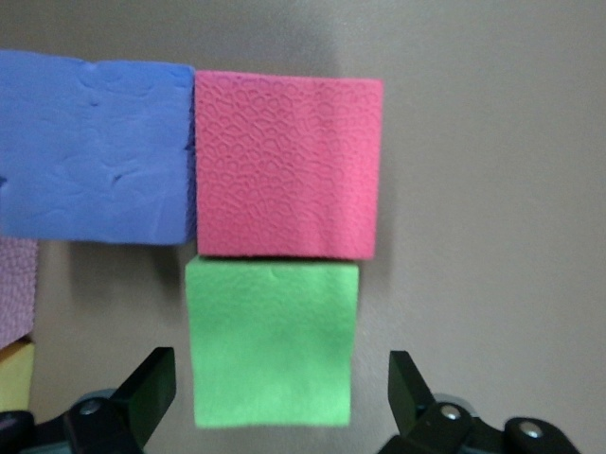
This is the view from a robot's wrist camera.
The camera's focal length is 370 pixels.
Prompt: open gripper how much for the green cube near (272,343)?
Response: 5.9 cm

Prompt: Need depth of the red cube near (289,169) from the camera.
Response: 11.9 cm

Prompt: Need depth of the purple cube near (15,288) from the camera.
Response: 16.3 cm

